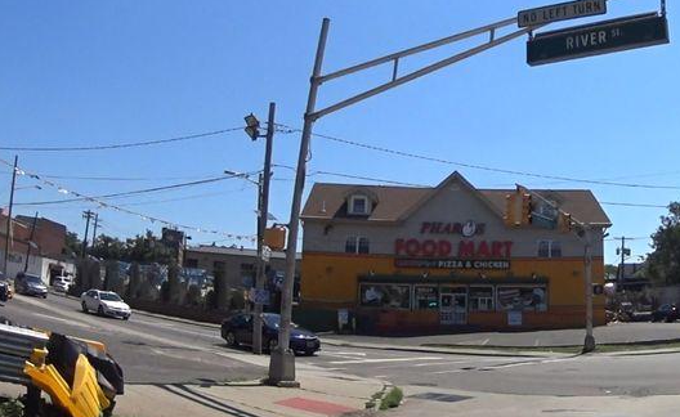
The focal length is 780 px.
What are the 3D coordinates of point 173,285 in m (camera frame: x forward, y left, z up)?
(62.03, 13.31, -6.12)

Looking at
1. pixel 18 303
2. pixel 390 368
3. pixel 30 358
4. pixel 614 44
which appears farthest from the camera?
pixel 18 303

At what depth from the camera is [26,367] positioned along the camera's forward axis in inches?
389

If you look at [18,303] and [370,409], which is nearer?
[370,409]

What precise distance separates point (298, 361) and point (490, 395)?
33.2ft

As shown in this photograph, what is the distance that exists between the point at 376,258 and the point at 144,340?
27.4 metres

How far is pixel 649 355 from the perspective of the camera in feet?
104

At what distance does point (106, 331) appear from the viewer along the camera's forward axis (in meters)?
29.8

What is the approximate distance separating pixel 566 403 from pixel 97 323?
81.6 ft

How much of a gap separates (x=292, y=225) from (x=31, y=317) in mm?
19606

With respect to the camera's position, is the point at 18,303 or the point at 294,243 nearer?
the point at 294,243

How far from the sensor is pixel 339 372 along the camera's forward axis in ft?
77.7

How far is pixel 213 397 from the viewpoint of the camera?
14.1 meters

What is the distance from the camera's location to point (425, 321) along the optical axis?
52122 mm

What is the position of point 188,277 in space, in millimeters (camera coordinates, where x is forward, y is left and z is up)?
(62002, 12067, -5496)

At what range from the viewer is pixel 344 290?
53.7 metres

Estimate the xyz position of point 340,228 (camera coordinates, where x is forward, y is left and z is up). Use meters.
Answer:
(54.40, -0.05, -1.40)

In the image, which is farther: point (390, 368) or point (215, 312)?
point (215, 312)

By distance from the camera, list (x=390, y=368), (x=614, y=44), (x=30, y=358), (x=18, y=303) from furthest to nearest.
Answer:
(x=18, y=303) → (x=390, y=368) → (x=614, y=44) → (x=30, y=358)

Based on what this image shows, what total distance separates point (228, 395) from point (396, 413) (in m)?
3.27

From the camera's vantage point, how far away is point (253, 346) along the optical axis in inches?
1139

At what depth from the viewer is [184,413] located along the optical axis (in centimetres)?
1202

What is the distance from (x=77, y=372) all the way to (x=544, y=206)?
33.2 metres
